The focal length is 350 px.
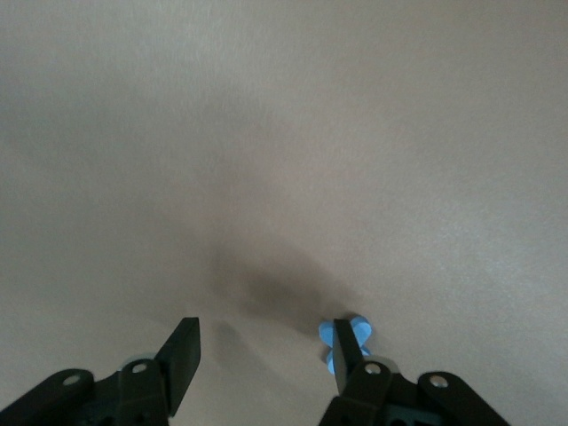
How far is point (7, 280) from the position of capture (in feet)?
0.568

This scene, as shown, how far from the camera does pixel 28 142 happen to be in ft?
0.542

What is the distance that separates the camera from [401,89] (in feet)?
0.506

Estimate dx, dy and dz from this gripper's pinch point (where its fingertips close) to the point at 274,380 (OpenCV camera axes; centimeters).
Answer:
(0.4, 2.0, 0.7)

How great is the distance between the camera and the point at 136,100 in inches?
6.32

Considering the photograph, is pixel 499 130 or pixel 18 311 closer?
pixel 499 130

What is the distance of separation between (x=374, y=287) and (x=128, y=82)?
0.496ft

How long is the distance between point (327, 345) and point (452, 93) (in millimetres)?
131

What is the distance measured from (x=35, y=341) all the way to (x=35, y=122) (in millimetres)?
111

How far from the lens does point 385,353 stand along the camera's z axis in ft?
0.548

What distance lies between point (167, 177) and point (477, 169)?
144 mm

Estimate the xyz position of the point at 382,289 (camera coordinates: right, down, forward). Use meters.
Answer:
(0.046, 0.035, 0.164)

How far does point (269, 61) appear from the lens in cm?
15.6

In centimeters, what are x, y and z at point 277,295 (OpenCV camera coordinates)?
(-0.5, 3.8, 16.7)

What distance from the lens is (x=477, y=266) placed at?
16.1cm

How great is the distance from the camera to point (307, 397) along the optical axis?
0.563 ft

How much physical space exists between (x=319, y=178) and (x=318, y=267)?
42 mm

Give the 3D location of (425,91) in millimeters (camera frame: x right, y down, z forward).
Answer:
(62, -56, 154)

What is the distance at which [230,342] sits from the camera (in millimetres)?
170

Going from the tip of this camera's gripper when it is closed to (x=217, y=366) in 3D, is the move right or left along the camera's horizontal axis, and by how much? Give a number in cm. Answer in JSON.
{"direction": "left", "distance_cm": 2.4}

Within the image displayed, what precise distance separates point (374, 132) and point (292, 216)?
5.4cm

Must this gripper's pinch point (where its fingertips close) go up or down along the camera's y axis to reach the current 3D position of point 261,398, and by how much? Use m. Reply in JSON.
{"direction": "down", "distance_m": 0.029}

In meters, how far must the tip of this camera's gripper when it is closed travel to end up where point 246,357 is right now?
0.014
